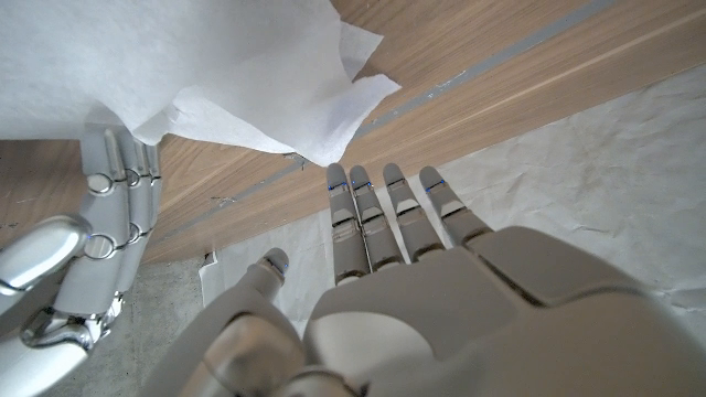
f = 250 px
Which has the larger distance to the camera, the point at (115,366) or the point at (557,100)? -> The point at (115,366)
Let me know whether the point at (548,207) is farther from the camera than 90 centimetres. Answer yes or no. -> No
Range to the point at (563,75)? No need to be exact. Say it as you would aloud. -> Twenty-eight centimetres
